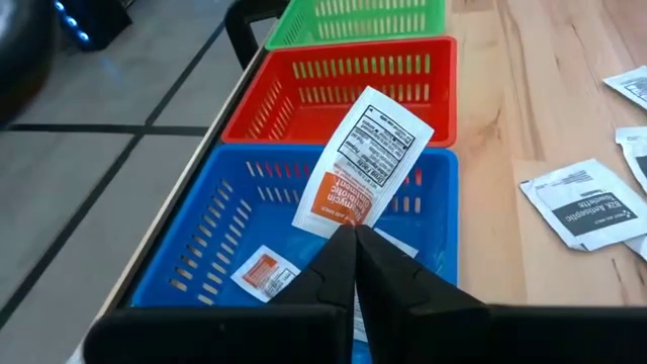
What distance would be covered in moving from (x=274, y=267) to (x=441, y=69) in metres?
0.188

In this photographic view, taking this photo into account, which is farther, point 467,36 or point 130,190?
point 130,190

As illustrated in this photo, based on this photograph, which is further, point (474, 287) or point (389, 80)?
point (389, 80)

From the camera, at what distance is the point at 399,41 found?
250mm

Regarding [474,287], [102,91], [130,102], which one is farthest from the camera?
[102,91]

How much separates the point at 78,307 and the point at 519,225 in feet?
5.175

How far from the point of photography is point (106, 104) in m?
2.153

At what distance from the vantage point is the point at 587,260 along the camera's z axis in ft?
0.595

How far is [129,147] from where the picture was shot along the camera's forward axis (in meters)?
1.799

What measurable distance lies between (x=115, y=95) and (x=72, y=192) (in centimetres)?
83.0

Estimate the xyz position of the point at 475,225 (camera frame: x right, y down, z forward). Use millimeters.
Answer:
(96, 26, 208)

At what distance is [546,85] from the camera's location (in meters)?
0.267

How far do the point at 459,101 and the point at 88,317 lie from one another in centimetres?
149.5

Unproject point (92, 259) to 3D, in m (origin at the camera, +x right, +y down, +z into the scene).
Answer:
(-0.997, 0.318, 1.387)

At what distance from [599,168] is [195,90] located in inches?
83.08

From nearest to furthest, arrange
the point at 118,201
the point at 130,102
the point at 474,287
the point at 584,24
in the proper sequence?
the point at 474,287 < the point at 584,24 < the point at 118,201 < the point at 130,102

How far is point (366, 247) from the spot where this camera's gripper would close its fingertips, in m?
0.023

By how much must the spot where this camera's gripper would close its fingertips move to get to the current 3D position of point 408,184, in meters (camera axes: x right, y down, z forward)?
(0.040, -0.019, 0.089)

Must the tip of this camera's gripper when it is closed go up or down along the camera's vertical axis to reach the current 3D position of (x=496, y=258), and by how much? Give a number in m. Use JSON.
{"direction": "down", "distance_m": 0.024}

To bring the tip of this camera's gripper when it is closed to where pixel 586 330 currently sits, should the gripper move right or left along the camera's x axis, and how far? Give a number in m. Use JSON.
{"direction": "right", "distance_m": 0.018}

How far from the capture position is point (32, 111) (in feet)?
7.628

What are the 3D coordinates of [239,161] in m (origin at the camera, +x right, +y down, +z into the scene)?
(-0.059, -0.016, 0.222)

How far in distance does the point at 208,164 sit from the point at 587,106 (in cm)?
28.0

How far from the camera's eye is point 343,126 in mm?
118

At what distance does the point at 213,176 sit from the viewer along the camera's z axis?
0.697ft

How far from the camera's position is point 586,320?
3.5 cm

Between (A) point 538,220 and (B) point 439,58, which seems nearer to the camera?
(A) point 538,220
